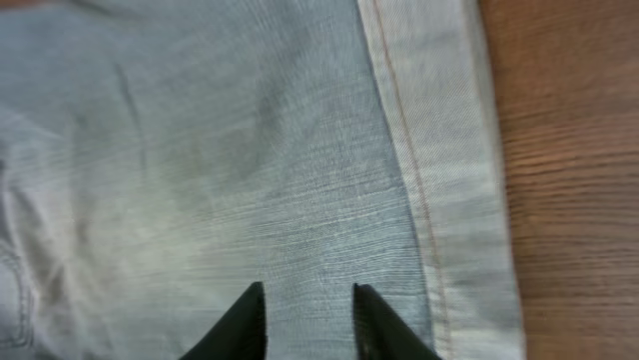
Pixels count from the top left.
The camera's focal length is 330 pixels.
1. Let me check the distance from the hem seen at (439, 201) to the spot at pixel (364, 298). Answer in metres.
It comes to 0.08 m.
2. Estimate the camera's range to the spot at pixel (254, 244). Answer in metres.
Estimated at 0.17 m.
3. Depth estimate for the hem seen at (439, 201), please. Answer in metres.
Roughly 0.14 m from the viewpoint.
4. What's the distance to the spot at pixel (563, 206) from the camera position (metres)?
I'd estimate 0.13 m.
5. What's the camera's distance to the spot at pixel (521, 66) (metres)?
The camera is 0.12 m from the spot at pixel (521, 66).
6. The spot at pixel (165, 228) farther than the spot at pixel (364, 298) by (metres)?
The spot at pixel (165, 228) is farther by 0.11 m.
7. Please tell me the depth of the spot at pixel (395, 257) as seen from the camera. Answer in metres.
Around 0.15 m.
